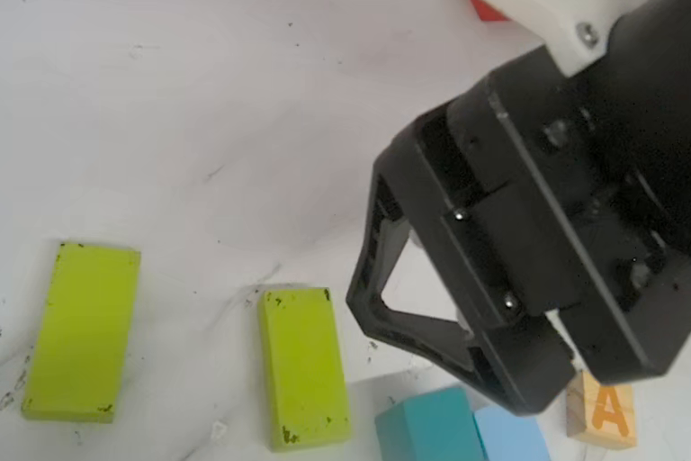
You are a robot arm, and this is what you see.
Input: If you stood opposite the camera facing the lens, which side is the yellow block near column 599, row 407 on, left or right?
Output: left
Input: If a crop box centered on the yellow block near column 599, row 407 were slid until it was centered on the green cube near column 300, row 332, would it slide left or right?
Output: left
Input: To slide the teal cube near column 431, row 445 horizontally in the image until it touches the green cube near column 300, row 332, which way does the teal cube near column 431, row 445 move, right or left?
Output: left
